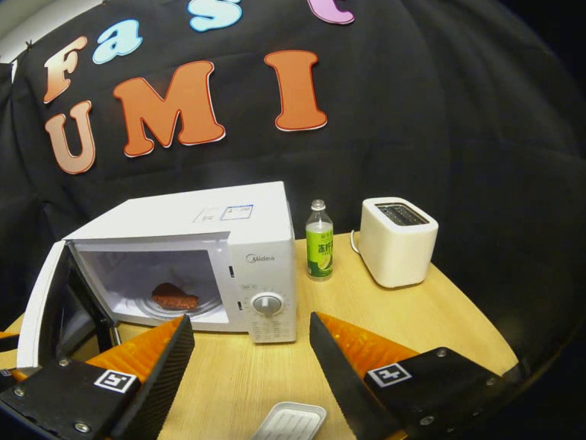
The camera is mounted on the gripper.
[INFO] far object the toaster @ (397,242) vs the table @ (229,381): the toaster
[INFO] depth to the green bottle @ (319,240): 20.5 inches
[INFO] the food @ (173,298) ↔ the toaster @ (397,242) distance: 18.3 inches
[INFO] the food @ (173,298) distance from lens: 16.8 inches
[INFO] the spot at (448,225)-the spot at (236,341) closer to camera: the spot at (236,341)
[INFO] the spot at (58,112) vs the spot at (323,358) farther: the spot at (58,112)
